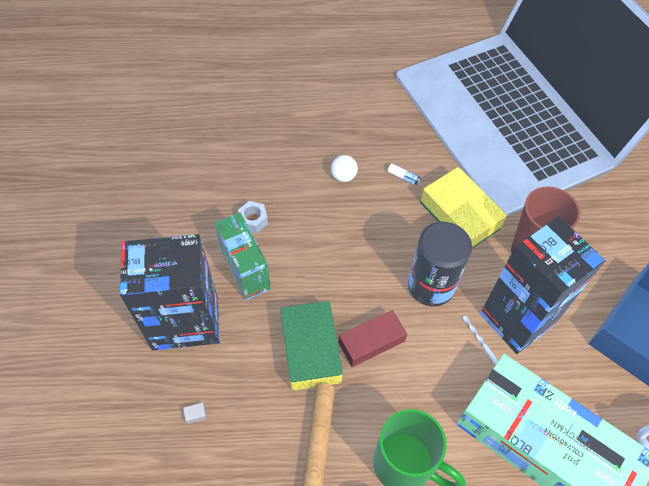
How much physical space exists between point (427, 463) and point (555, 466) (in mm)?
148

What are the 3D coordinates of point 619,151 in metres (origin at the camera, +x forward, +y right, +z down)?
(1.020, 0.446, -0.138)

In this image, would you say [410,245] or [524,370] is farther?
[410,245]

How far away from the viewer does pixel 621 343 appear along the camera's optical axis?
84.8cm

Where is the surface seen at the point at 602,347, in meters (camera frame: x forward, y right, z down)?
(0.884, 0.364, 0.138)

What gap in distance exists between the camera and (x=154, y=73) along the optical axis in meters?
1.13

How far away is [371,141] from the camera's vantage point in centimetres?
106.6

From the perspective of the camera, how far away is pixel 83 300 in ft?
3.02

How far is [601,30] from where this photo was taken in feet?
3.27

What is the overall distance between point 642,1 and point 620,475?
891 mm

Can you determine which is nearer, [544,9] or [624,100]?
[624,100]

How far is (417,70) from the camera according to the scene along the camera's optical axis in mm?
1128

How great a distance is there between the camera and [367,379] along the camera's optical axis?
0.87 m

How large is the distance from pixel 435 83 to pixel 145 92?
0.48 meters

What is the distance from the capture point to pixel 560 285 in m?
0.73

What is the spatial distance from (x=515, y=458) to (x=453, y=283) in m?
0.22

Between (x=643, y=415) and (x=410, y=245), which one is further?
(x=410, y=245)
